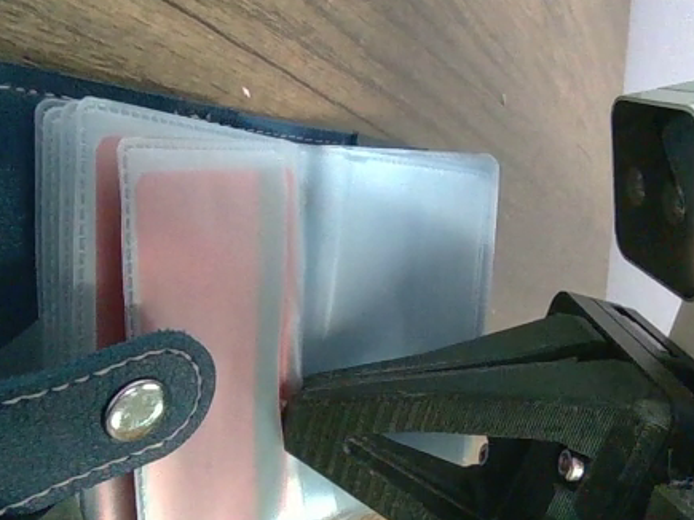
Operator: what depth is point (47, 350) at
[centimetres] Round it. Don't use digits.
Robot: Nine centimetres.
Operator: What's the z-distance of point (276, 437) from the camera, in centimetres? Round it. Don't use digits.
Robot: Fourteen centimetres.
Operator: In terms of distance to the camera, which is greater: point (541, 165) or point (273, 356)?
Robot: Point (541, 165).
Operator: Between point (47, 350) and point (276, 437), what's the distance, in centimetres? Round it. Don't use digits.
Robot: Six centimetres.
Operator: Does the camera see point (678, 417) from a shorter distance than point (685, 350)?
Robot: Yes.
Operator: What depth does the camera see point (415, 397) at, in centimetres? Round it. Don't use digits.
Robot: Thirteen centimetres.
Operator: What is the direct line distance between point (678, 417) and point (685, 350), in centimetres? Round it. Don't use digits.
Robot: Five centimetres.
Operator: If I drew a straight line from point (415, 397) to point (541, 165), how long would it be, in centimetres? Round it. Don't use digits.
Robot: Twenty-eight centimetres.
